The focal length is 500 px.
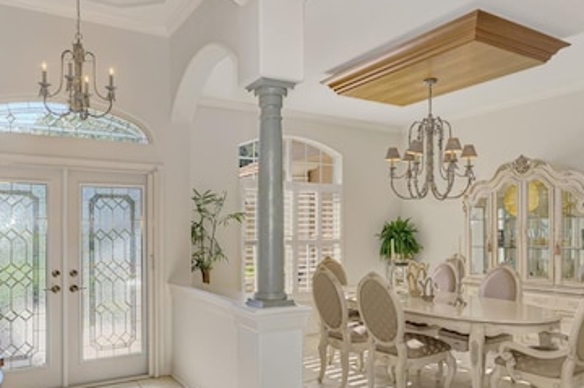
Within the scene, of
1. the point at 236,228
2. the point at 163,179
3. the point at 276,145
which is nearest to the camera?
the point at 276,145

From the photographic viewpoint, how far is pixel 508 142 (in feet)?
20.1

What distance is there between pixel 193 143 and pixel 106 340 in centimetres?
244

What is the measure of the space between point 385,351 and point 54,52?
12.4ft

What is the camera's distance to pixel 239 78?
3393 mm

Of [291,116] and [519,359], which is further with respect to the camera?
[291,116]

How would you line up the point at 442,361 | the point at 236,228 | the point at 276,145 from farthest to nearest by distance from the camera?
the point at 236,228, the point at 442,361, the point at 276,145

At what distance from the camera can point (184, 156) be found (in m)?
5.02

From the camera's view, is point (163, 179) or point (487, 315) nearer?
point (487, 315)

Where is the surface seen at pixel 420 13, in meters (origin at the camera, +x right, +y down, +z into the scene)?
(0.93, -1.28, 3.69)

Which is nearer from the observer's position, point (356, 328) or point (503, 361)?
point (503, 361)

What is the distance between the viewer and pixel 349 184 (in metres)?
7.15

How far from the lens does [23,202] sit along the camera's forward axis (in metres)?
4.41

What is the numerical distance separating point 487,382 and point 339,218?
3.12 m

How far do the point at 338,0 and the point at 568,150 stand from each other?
3.43m

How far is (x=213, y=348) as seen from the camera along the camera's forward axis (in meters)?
3.87

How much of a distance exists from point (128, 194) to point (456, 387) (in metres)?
3.55

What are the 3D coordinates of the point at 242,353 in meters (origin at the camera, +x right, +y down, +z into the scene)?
(-0.33, 1.07, 3.29)

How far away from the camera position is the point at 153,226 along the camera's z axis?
15.9ft

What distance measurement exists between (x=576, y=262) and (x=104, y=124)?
4.83 metres

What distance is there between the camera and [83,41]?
4580mm

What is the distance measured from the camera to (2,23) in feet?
14.1

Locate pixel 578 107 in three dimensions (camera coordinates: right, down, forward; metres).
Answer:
(3.09, -0.91, 5.38)
